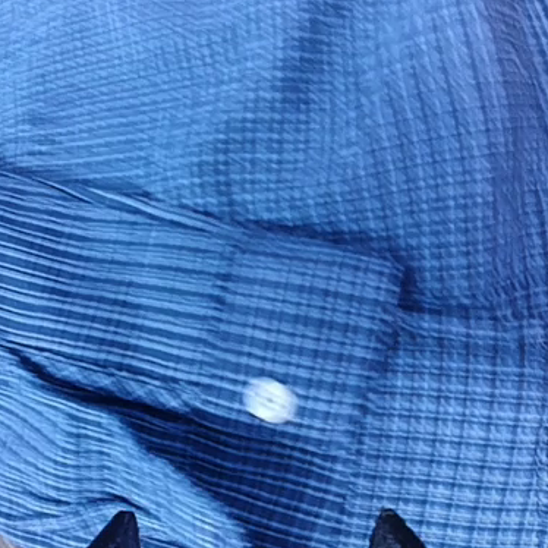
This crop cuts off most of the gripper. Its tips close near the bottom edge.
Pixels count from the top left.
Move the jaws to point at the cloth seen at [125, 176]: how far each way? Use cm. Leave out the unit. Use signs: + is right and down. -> [-4.8, -4.5]
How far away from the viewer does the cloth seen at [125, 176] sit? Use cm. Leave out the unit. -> 17.6
